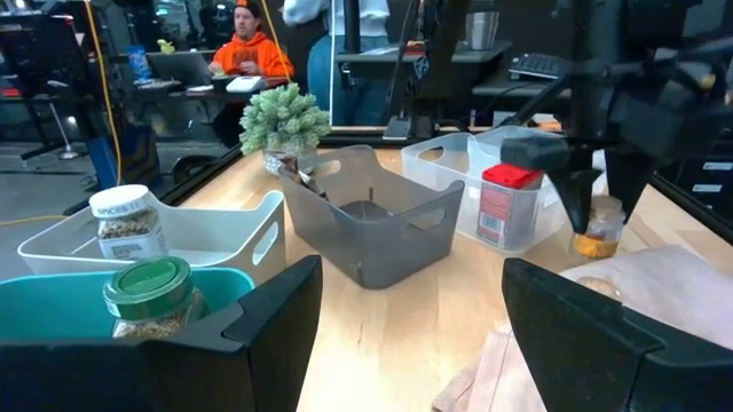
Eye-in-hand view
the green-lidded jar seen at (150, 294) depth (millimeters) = 198
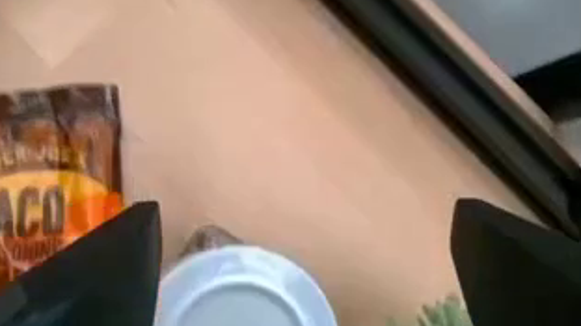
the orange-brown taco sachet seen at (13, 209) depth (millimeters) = 219
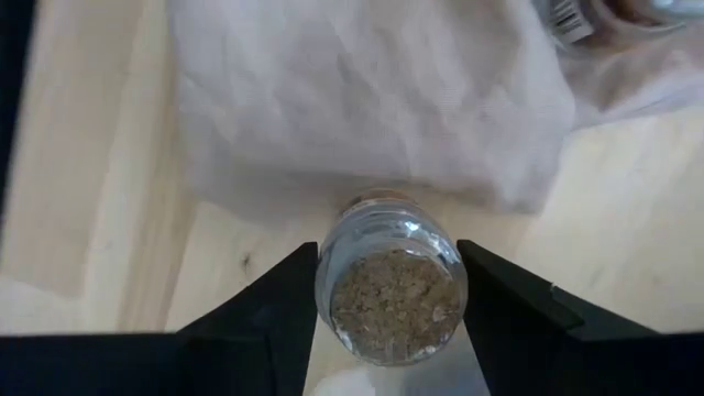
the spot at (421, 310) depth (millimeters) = 80
